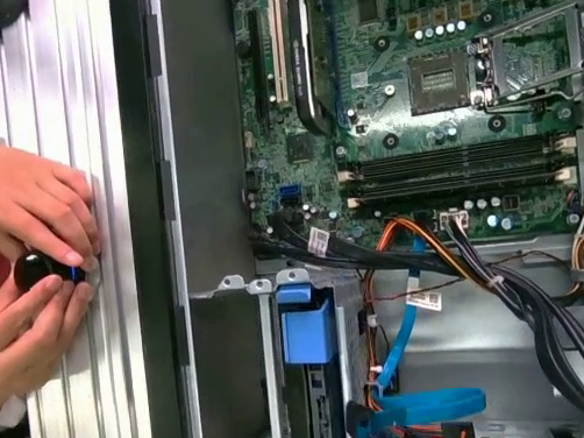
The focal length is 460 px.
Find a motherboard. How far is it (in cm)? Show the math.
Pixel: (421, 110)
Edges: (243, 121), (579, 121)
Span in the image = 579 - 243 = 336 px
Physical span: about 25.0 cm
Distance = focal length * physical span / span in the image = 460 * 25.0 / 336 = 34.2 cm
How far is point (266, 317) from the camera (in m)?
0.243
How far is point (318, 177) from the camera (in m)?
0.371
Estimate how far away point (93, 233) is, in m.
0.449
